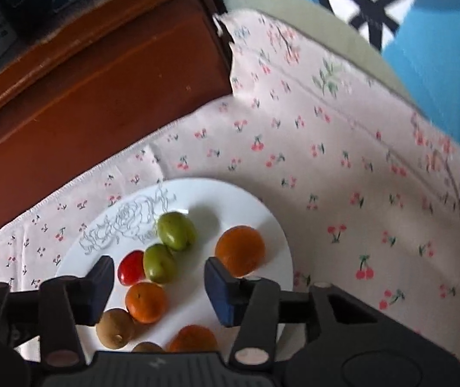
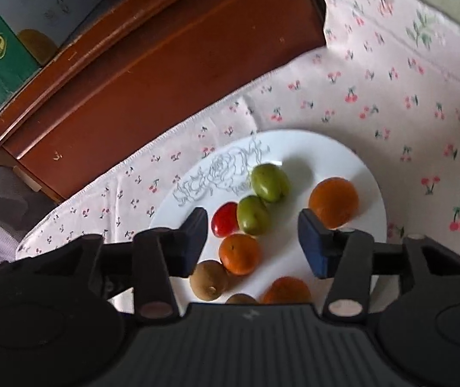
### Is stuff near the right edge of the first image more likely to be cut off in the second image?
yes

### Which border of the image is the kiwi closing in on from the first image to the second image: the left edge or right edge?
right edge

